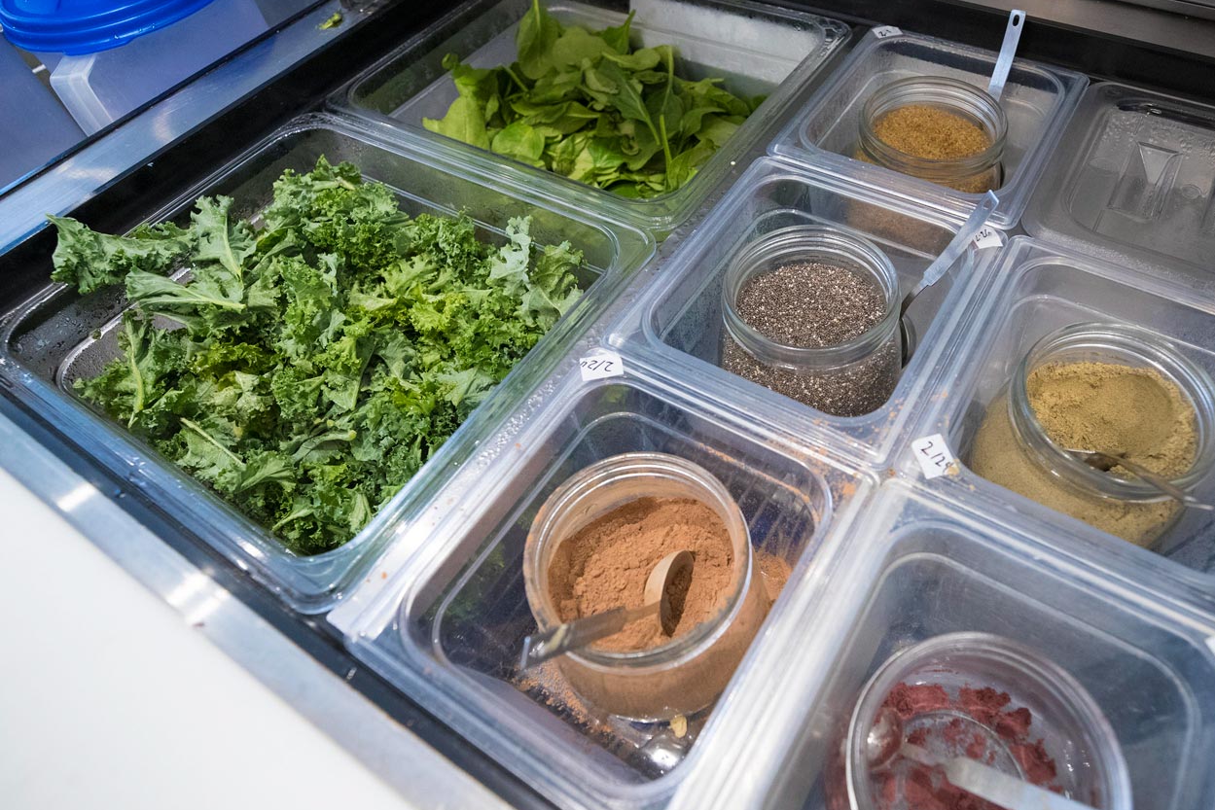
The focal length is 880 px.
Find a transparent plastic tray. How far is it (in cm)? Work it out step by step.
Position in the image: (487, 607)
Edge pixels: (452, 725), (772, 437)
Apparent size = sqrt((772 - 452)^2 + (725 - 437)^2) = 431 px
True size: about 16.8 cm
Depth = focal length * true size / apparent size = 880 * 16.8 / 431 = 34.3 cm
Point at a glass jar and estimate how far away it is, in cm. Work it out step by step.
Position in the image: (677, 656)
Edge pixels: (607, 458), (683, 712)
Apparent size = sqrt((683 - 607)^2 + (712 - 458)^2) = 265 px
True size: about 9.6 cm
Depth = focal length * true size / apparent size = 880 * 9.6 / 265 = 31.9 cm
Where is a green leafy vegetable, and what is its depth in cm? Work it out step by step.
Position in the image: (314, 337)
Edge pixels: (78, 386), (577, 294)
Apparent size = sqrt((577 - 78)^2 + (386 - 294)^2) = 507 px
True size: about 24.1 cm
Depth = focal length * true size / apparent size = 880 * 24.1 / 507 = 41.8 cm
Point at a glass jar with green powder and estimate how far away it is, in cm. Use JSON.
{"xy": [1108, 419], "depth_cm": 36.0}
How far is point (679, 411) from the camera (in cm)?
38.0
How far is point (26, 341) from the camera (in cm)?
40.5
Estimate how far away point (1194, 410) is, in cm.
36.0
